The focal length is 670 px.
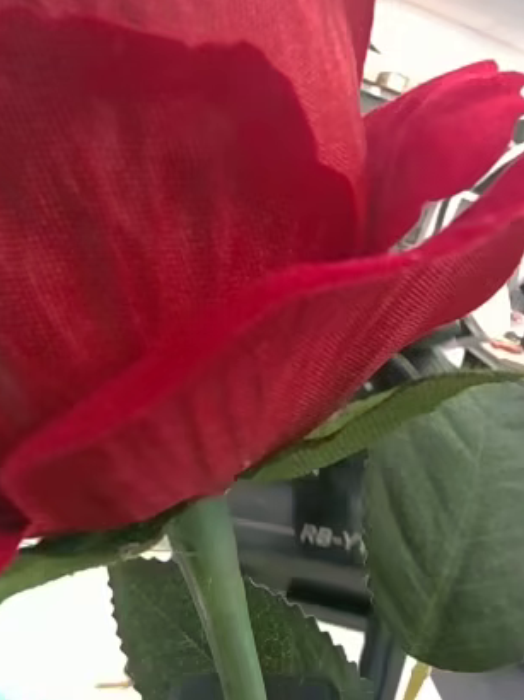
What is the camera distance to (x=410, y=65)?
500.0 cm

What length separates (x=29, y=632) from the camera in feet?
1.735

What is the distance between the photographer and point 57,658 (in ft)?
1.686

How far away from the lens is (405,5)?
5.084 metres

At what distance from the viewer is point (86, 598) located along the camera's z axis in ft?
1.928

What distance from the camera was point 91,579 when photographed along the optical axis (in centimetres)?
61.2

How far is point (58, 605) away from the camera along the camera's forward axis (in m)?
0.568

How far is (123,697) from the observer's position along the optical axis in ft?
1.638
